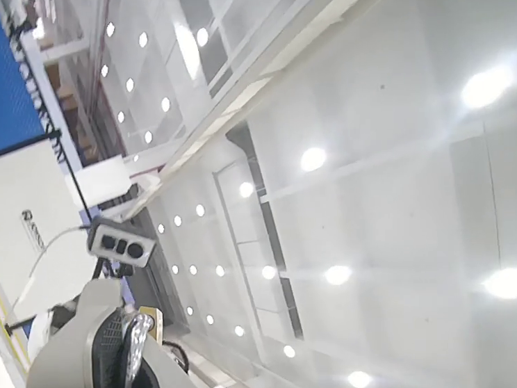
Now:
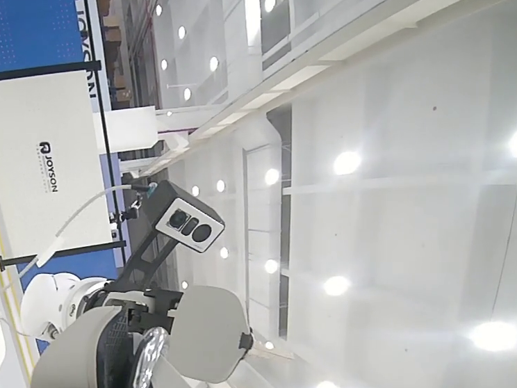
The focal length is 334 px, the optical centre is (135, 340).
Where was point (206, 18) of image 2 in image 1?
[148, 66]
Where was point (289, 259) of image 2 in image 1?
[284, 261]
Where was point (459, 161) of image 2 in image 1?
[420, 128]
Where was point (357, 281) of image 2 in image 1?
[356, 265]
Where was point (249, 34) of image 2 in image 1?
[191, 70]
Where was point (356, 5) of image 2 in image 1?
[281, 16]
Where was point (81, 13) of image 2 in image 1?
[34, 92]
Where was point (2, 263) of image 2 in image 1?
[9, 329]
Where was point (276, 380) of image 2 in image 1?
[304, 381]
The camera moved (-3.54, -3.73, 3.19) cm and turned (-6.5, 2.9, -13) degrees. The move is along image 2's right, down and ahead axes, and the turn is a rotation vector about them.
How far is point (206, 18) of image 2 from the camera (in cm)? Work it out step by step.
In image 1: (148, 66)
Lens distortion: too large to triangulate
Depth ≈ 471.0 cm
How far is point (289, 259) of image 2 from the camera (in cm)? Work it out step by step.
In image 1: (284, 261)
Lens distortion: small
Without the rotation = (284, 261) rotated by (6.5, -2.9, 13) degrees = (286, 257)
Shift in x = 286 - 289 = -3 px, too small to triangulate
Depth ≈ 503.3 cm
